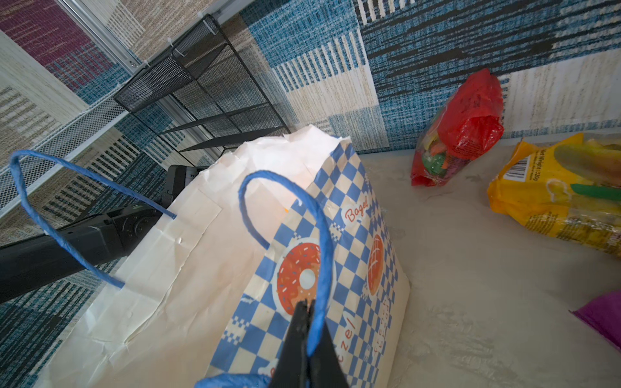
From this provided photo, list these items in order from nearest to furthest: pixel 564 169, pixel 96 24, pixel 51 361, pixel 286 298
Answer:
pixel 286 298 < pixel 51 361 < pixel 564 169 < pixel 96 24

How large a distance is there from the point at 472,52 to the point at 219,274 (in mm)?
492

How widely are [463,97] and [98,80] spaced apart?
2.824 feet

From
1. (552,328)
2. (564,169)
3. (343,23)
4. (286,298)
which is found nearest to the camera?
(286,298)

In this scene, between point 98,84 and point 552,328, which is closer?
point 552,328

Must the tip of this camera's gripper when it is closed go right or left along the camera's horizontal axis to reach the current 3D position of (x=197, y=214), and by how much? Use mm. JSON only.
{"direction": "left", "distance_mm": 126}

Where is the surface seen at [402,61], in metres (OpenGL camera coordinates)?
(0.175, 0.222, -0.398)

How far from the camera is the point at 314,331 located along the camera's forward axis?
2.92 inches

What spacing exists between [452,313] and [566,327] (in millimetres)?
105

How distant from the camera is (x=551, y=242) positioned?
11.28 inches

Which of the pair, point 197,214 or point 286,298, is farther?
point 197,214

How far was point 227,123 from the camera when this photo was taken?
26.44 inches

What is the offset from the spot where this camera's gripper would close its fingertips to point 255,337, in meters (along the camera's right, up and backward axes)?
(-0.027, -0.023, -0.023)

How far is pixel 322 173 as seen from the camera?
157 mm

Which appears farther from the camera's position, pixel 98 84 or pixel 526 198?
pixel 98 84

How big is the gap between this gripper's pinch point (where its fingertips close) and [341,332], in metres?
0.08

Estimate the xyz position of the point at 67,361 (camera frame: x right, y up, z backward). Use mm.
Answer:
(-197, -131, -179)

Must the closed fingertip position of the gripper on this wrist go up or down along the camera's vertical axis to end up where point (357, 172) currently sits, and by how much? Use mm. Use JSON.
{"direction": "up", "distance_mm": 66}

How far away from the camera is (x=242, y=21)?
1.464ft

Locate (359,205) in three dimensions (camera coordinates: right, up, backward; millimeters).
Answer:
(42, -11, -177)

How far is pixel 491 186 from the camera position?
1.061 ft

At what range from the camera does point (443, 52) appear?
36.6 centimetres

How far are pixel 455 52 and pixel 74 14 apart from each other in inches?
34.67

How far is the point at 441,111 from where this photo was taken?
0.37m

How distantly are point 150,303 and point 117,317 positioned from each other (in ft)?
0.09

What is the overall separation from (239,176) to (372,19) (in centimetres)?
33.6

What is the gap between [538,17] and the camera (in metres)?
0.30
